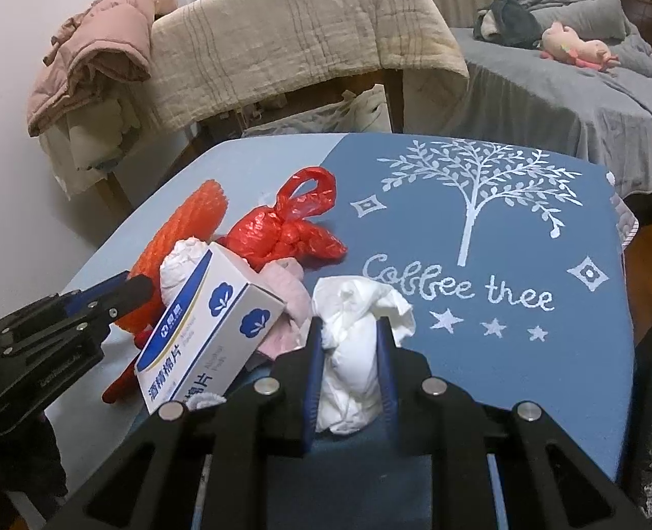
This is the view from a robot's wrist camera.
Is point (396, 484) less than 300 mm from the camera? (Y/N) Y.
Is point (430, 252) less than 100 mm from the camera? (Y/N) N.
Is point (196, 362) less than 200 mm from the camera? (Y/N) Y.
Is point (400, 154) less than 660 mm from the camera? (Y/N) Y.
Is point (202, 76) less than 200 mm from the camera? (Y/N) N.
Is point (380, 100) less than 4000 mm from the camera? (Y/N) Y.
